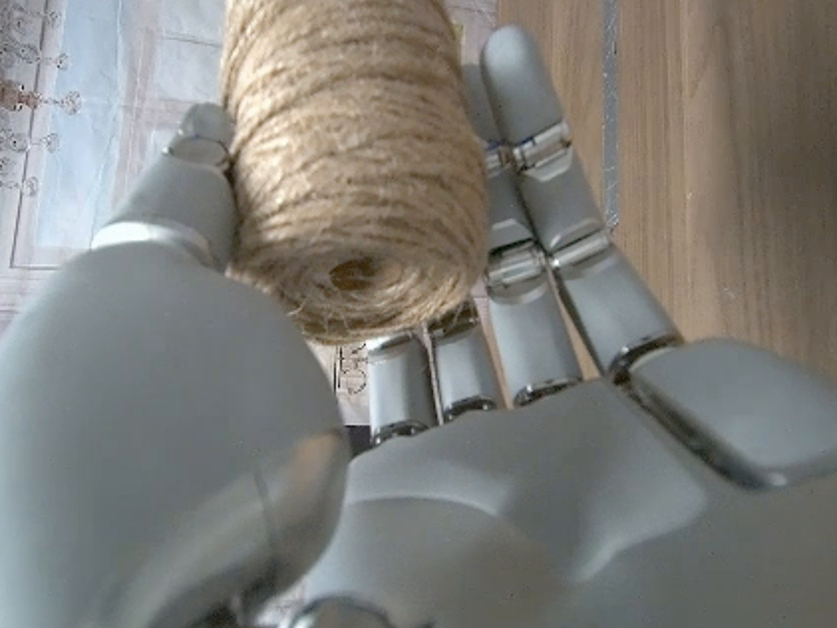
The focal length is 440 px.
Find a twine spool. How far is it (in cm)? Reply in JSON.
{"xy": [358, 159], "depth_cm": 8.3}
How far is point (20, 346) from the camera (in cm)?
4.9
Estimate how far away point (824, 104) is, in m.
0.205
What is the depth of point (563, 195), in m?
0.105
